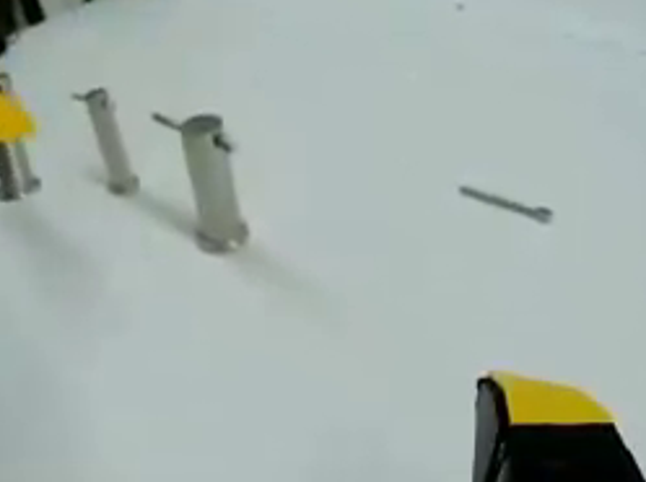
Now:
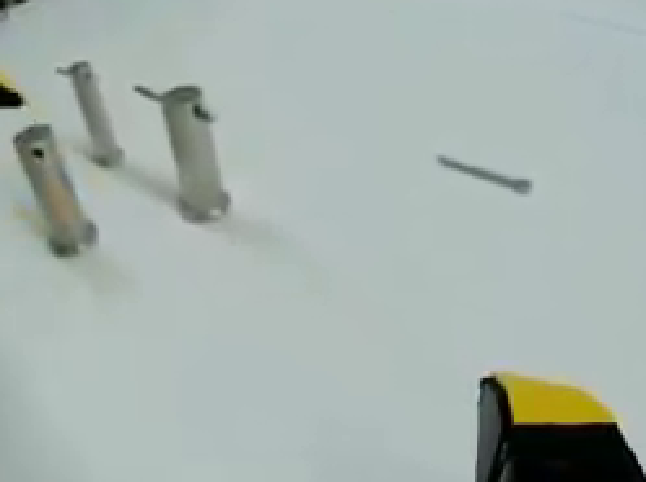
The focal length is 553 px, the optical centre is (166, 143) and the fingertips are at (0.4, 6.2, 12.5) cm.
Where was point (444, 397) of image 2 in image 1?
[454, 422]
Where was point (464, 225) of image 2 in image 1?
[479, 253]
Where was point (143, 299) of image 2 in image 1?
[155, 321]
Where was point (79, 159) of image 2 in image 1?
[93, 186]
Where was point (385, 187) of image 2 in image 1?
[401, 217]
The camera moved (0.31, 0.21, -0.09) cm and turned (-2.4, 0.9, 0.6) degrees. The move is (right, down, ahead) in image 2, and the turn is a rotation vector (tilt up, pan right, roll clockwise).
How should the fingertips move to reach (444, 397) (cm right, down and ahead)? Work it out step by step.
In image 1: (454, 422)
Lens distortion: too large to triangulate
Estimated depth ≈ 15.9 cm
Right of the camera ≈ 9.6 cm
Down from the camera ≈ 8.8 cm
From the fingertips = (right, down, depth) - fingertips = (9.6, 8.8, 15.9) - (0.4, 6.2, 12.5) = (9.2, 2.6, 3.4) cm
Between the fingers? no
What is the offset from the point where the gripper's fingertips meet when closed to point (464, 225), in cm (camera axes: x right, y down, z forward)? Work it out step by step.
In image 1: (479, 253)
Lens distortion: too large to triangulate
Estimated depth ≈ 22.4 cm
Right of the camera ≈ 13.6 cm
Down from the camera ≈ 3.7 cm
From the fingertips = (right, down, depth) - fingertips = (13.6, 3.7, 22.4) - (0.4, 6.2, 12.5) = (13.2, -2.5, 9.9) cm
Between the fingers? no
